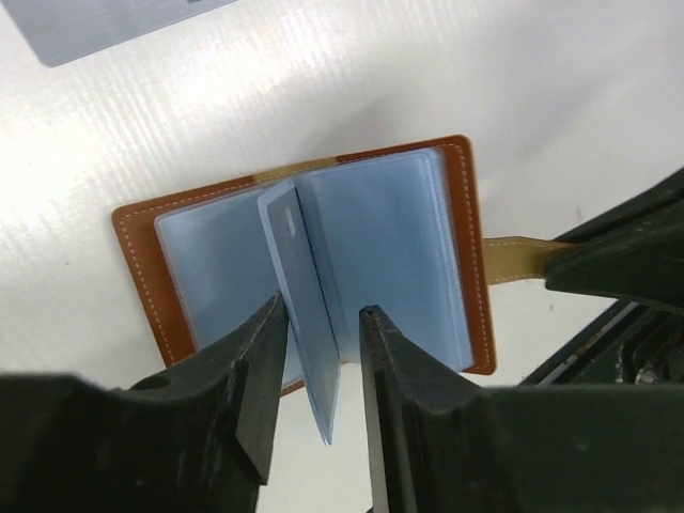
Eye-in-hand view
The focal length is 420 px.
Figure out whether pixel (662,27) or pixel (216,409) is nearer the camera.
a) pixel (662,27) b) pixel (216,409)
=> b
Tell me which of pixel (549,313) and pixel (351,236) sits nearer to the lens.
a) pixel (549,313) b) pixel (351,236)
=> b
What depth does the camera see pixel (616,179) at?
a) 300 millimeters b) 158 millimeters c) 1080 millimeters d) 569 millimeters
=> a
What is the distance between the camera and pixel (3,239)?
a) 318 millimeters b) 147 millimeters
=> b
